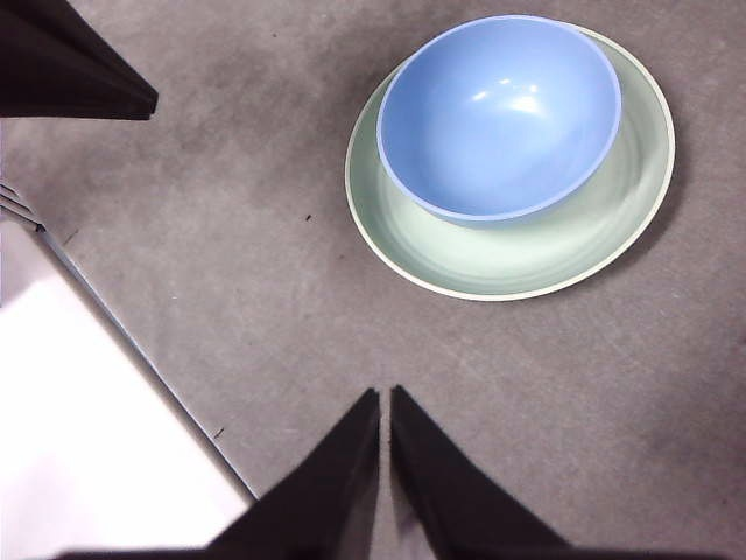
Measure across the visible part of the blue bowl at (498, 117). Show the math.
Real span ≈ 13.6 cm
Edges: (382, 156), (617, 78)
Apparent span = √((617 - 382)² + (156 - 78)²) = 248 px
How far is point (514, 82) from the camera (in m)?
0.345
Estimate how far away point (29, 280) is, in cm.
43.0
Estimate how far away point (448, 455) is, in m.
0.089
